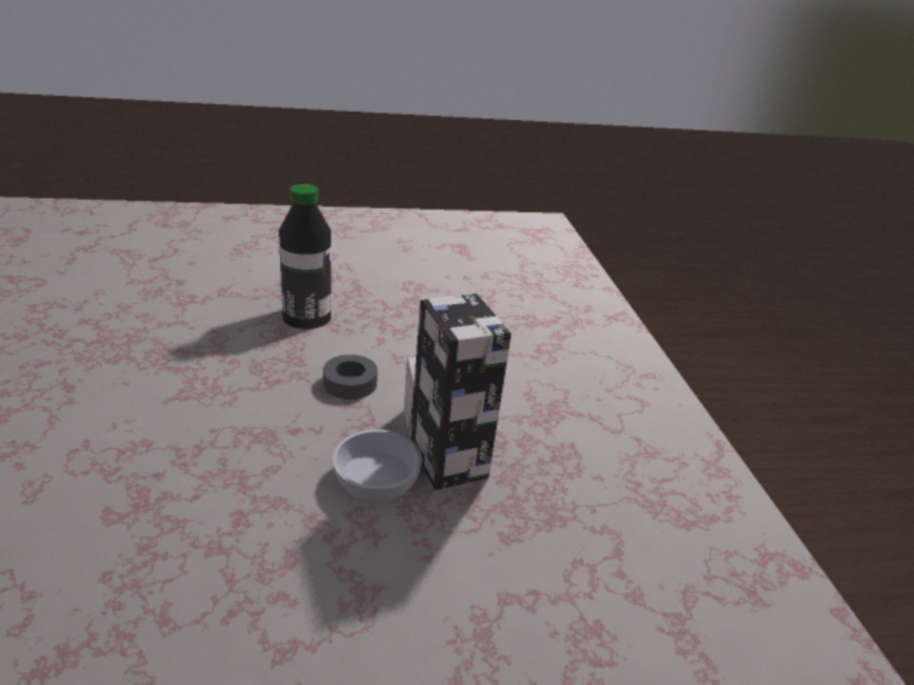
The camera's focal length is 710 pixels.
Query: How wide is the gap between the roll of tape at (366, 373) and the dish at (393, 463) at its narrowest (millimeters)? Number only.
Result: 81
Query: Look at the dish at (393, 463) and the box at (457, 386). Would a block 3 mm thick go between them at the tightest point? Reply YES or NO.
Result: YES.
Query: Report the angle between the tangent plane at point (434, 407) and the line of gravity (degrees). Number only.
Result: 0
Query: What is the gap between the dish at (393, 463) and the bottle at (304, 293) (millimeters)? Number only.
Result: 230
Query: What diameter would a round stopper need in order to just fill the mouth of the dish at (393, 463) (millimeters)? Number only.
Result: 73
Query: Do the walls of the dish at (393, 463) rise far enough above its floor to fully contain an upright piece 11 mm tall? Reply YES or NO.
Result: YES.
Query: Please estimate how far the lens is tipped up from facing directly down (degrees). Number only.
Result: 58
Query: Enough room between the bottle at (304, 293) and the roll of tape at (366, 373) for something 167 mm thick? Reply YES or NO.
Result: NO.
